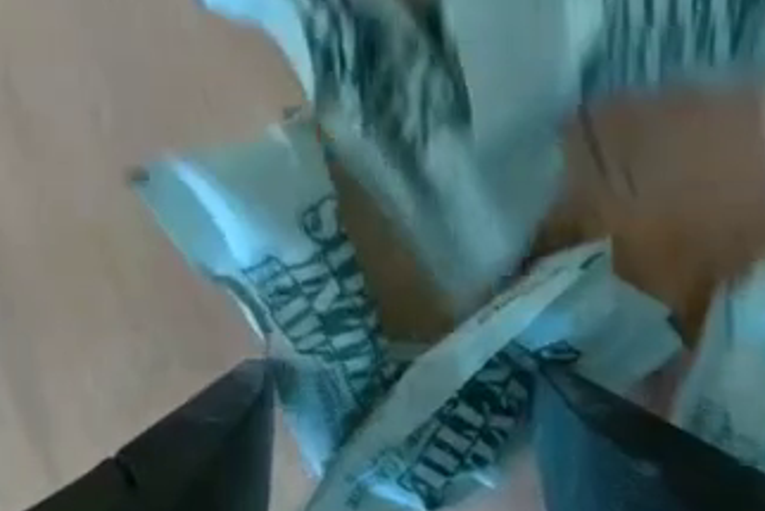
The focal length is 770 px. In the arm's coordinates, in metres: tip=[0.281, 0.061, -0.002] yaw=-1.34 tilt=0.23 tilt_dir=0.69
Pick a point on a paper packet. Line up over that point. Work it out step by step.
Paper packet: pixel (241, 203)
Where the gripper would land: (416, 407)
Gap right in the image ≈ -0.019 m
Gap up in the image ≈ 0.030 m
Image right, in the arm's axes = (cos(yaw), sin(yaw)) = (cos(-1.34), sin(-1.34)) = (0.229, -0.973)
Image up, in the arm's axes = (-sin(yaw), cos(yaw)) = (0.973, 0.229)
Move = gap right · image right + gap up · image up = -0.019 · (0.229, -0.973) + 0.030 · (0.973, 0.229) = (0.025, 0.025) m
Goal = tip + move = (0.281, 0.061) + (0.025, 0.025) = (0.306, 0.086) m
Distance to move = √(0.025² + 0.025²) = 0.035 m
Lined up before the move (within 0.02 m)? 0.035 ≥ 0.02, so no
